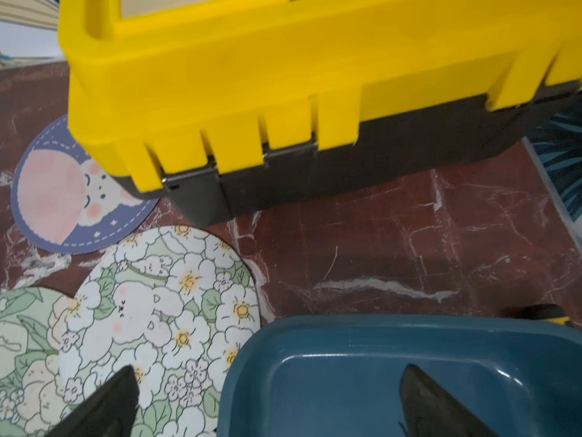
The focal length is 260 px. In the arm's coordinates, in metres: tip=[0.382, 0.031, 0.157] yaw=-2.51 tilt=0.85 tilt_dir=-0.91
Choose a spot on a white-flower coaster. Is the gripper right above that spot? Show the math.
White-flower coaster: pixel (162, 306)
Spot straight below the gripper: (272, 358)
Offset right in the image ≈ -0.103 m
Offset up in the image ≈ 0.040 m
Image right, in the arm's axes = (cos(yaw), sin(yaw)) = (cos(-2.51), sin(-2.51)) = (-0.807, -0.590)
Image up, in the arm's axes = (-sin(yaw), cos(yaw)) = (0.590, -0.807)
Move = offset right × image right + offset up × image up = -0.103 × (-0.807, -0.590) + 0.040 × (0.590, -0.807) = (0.107, 0.028) m
Goal = tip + move = (0.382, 0.031) + (0.107, 0.028) = (0.489, 0.059) m
Distance to move = √(0.107² + 0.028²) = 0.111 m
Lined up (within 0.02 m)? 0.111 ≥ 0.02, so no
